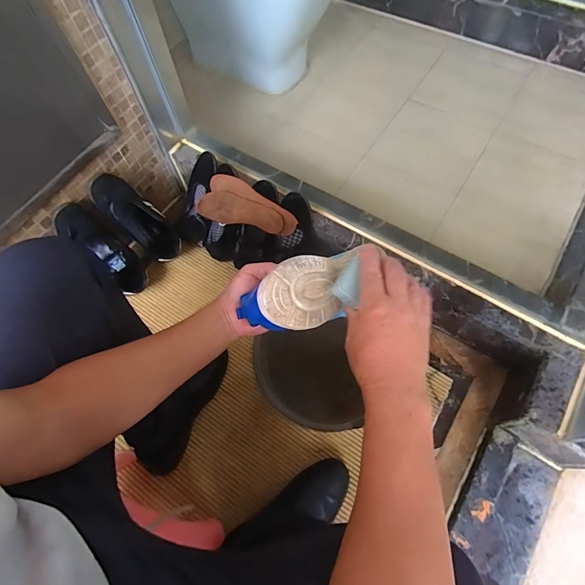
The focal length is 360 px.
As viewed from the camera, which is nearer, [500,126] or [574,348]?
[574,348]

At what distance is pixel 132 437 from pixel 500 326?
0.74 meters

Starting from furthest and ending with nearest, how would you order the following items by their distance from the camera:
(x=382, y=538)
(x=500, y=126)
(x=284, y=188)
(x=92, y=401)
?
(x=500, y=126), (x=284, y=188), (x=92, y=401), (x=382, y=538)

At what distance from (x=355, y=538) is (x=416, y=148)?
112.2 cm

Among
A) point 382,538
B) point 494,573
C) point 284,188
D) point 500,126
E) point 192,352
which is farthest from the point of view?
point 500,126

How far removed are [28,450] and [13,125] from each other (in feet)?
2.05

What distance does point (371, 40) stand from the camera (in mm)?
1343

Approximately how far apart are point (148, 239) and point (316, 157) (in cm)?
57.9

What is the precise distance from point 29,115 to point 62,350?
1.689ft

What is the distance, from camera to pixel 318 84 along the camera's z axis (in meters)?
1.27

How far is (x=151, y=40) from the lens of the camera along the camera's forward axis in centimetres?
138.0

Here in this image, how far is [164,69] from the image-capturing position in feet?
4.72

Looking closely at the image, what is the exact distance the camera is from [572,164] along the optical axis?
1.08m

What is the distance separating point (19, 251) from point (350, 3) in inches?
62.10

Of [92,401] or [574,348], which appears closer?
[92,401]

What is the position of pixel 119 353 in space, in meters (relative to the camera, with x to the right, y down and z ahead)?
(-0.213, 0.075, 0.440)

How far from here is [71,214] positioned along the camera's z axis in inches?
32.85

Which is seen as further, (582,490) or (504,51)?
(504,51)

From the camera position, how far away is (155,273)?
0.98m

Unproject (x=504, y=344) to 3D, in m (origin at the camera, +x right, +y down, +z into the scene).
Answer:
(0.439, 0.109, 0.748)

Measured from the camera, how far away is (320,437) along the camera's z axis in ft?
2.50

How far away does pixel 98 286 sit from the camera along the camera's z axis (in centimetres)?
47.0

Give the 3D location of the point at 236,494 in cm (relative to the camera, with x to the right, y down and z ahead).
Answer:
(-11.5, 41.2, 73.1)
